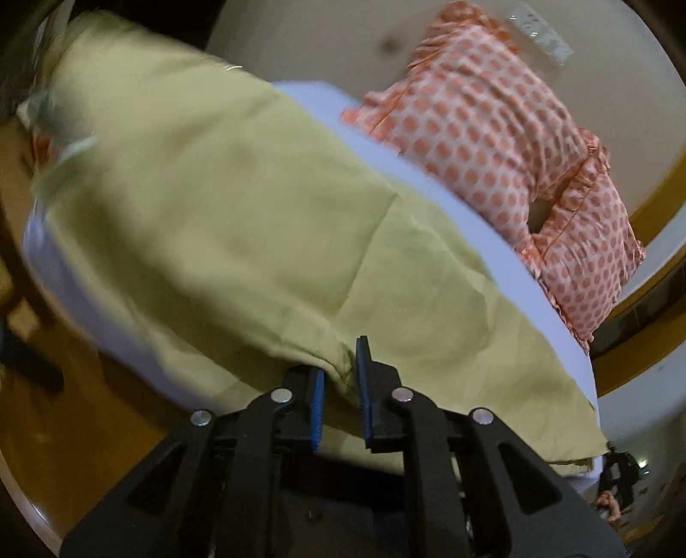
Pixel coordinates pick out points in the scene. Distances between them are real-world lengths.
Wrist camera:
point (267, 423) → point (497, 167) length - 53.0 cm
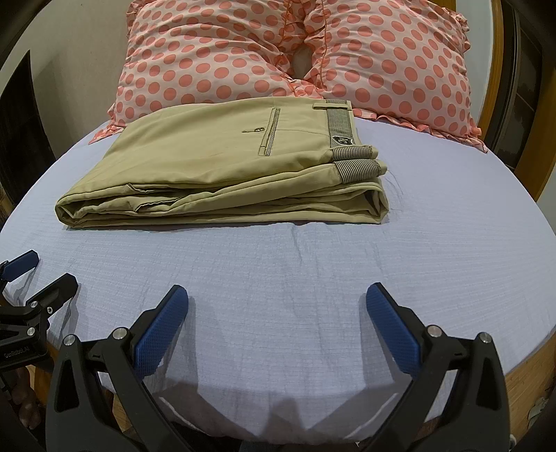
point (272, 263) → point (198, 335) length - 6.1 cm
